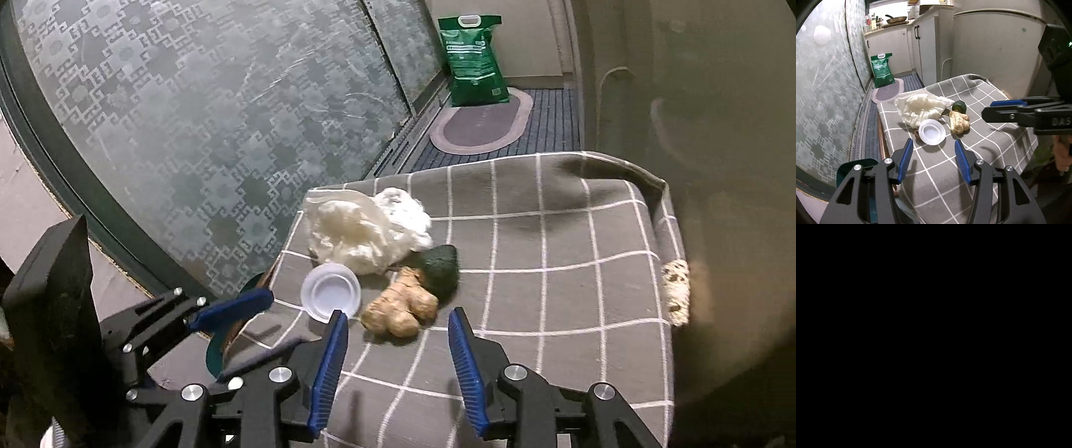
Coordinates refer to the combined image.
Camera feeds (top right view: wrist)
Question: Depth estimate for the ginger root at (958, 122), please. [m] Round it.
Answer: 0.15 metres

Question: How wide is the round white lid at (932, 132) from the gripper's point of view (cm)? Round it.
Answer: 4 centimetres

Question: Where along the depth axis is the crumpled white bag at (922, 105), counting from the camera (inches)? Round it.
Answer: 7 inches

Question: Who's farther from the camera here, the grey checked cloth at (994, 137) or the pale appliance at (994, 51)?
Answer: the pale appliance

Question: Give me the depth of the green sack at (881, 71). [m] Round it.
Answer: 1.09 metres

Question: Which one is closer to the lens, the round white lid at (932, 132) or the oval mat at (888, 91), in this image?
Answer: the round white lid

